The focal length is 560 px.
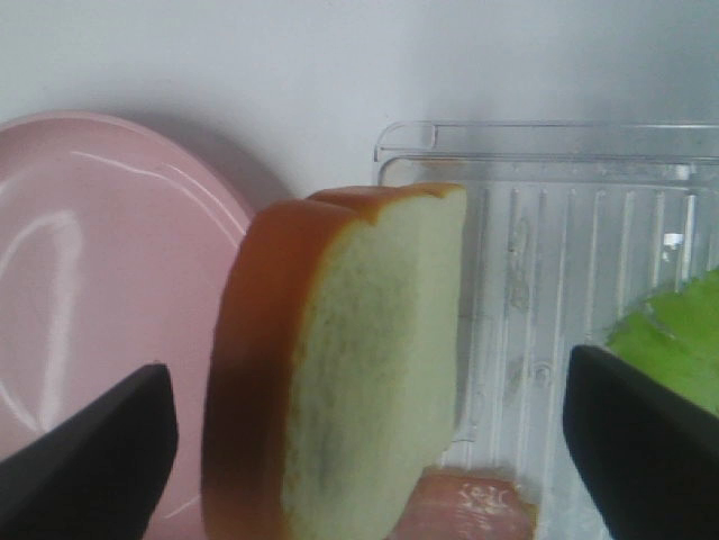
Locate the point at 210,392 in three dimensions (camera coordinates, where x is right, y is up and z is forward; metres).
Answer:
(-0.030, -0.028, 0.112)

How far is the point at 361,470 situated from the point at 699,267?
16.0 cm

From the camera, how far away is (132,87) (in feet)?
0.876

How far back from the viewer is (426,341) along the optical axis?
188mm

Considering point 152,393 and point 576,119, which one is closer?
point 152,393

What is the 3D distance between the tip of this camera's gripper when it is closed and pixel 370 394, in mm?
24

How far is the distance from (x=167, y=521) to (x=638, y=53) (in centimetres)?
28.4

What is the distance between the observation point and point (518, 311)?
0.235 meters

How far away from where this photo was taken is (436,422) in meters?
0.208

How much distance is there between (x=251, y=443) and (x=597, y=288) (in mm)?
168

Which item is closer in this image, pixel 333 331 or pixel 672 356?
pixel 333 331

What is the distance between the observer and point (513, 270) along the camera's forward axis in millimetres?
235

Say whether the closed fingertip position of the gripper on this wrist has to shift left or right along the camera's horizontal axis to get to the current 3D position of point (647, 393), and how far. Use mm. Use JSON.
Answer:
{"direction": "right", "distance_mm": 49}

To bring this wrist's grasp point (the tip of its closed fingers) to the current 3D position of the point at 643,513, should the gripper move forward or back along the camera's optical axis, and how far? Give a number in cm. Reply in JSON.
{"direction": "back", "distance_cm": 2.8}

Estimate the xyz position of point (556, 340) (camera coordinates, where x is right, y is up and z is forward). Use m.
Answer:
(0.081, -0.037, 0.233)

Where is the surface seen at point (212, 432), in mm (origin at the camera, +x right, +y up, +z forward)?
(-29, -36, 111)

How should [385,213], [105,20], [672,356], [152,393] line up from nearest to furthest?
[152,393]
[385,213]
[672,356]
[105,20]

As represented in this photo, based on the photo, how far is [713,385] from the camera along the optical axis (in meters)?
0.197

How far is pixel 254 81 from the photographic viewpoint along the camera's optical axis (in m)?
0.254

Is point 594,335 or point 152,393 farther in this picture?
point 594,335

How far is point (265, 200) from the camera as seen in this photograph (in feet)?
0.841

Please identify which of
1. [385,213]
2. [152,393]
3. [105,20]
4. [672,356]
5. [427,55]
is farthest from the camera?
[105,20]

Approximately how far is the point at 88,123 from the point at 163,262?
6.8cm

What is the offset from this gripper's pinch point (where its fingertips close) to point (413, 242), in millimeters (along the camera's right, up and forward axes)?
(16, 34, 47)

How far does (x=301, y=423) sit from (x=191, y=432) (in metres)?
0.172

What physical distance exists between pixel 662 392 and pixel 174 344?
21.8cm

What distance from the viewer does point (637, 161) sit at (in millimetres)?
221
